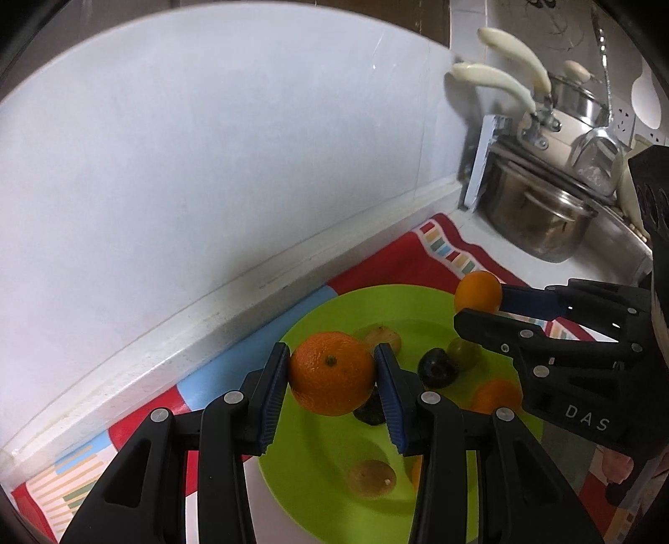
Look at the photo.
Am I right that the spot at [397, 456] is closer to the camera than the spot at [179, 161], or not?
no

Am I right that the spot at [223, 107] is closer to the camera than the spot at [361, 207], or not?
yes

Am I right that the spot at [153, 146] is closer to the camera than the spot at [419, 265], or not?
yes

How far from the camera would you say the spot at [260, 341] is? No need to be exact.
0.19 m

